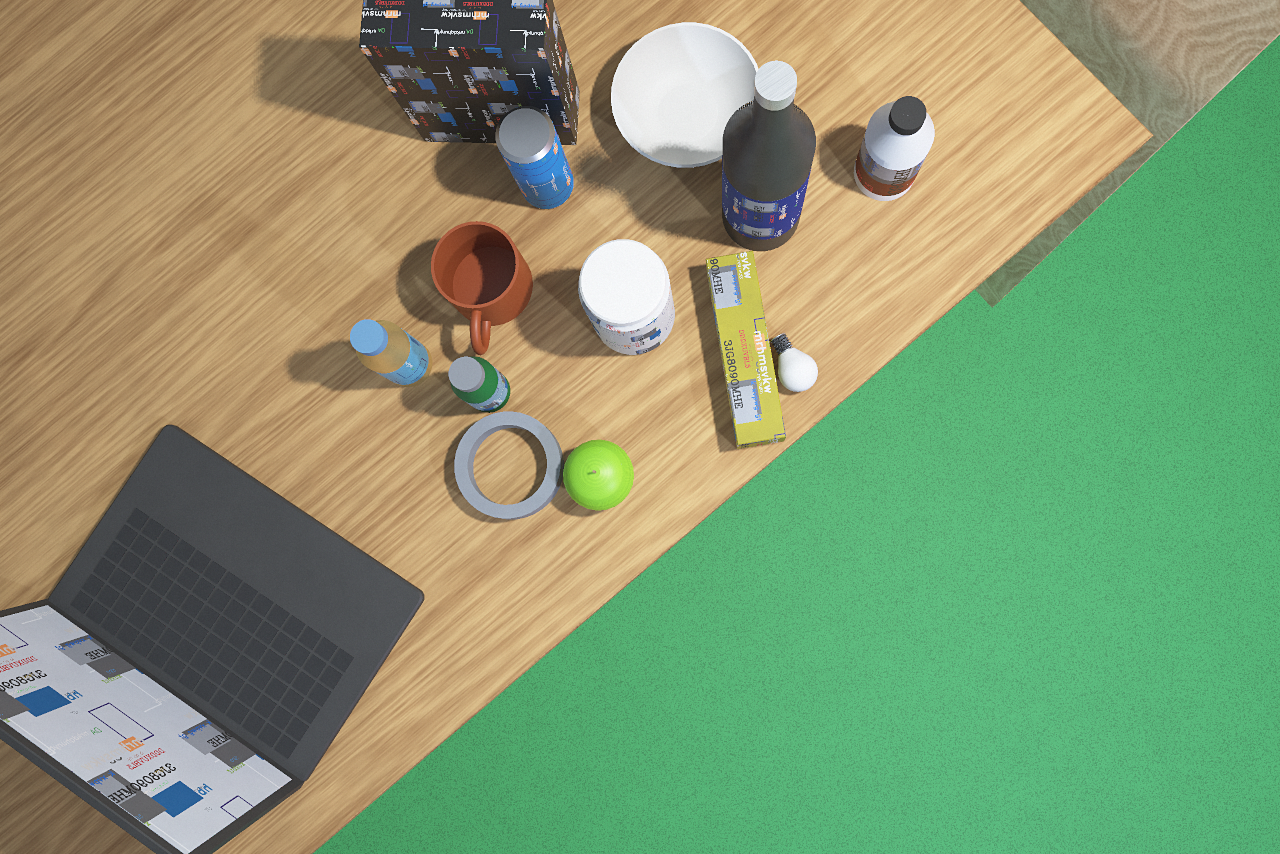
The longest measurement of the box @ (745,350) is around 181 mm.
The box @ (745,350) is approximately 45 mm in width.
Width-wise, the jar comes in at 77 mm.
From the viewpoint of this photo, the bottle @ (766,162) is 876 mm away.
